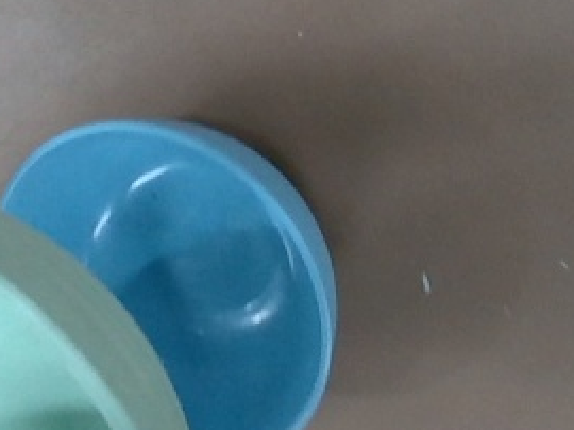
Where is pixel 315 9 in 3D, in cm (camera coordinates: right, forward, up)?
(1.0, 28.3, 7.1)

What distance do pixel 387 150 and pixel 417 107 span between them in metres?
0.019

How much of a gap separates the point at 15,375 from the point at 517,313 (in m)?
0.184

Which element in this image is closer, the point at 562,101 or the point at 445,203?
the point at 562,101

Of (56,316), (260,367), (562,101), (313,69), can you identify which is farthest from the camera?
(260,367)

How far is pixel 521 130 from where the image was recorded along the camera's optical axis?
27.3 cm

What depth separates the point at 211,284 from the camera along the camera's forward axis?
1.059 feet

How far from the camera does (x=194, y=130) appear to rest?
27.2cm

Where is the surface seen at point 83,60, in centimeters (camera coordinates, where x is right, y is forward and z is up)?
(-8.0, 32.0, 6.1)

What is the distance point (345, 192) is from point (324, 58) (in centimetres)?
4.9

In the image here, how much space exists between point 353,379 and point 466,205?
0.086m

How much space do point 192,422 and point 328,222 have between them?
0.093 meters

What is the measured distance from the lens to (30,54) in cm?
32.7

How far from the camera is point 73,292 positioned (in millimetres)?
134

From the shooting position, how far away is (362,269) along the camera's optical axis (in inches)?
12.19

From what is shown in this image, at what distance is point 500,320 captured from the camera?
298 mm

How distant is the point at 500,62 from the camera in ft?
0.881

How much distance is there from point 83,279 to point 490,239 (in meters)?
0.182

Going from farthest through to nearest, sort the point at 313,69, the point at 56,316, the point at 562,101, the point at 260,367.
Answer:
the point at 260,367 > the point at 313,69 > the point at 562,101 > the point at 56,316

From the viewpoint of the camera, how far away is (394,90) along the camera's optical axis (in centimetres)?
28.3

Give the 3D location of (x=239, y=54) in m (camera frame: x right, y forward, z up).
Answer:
(-0.018, 0.297, 0.058)

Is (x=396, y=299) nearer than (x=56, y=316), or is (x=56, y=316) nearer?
(x=56, y=316)
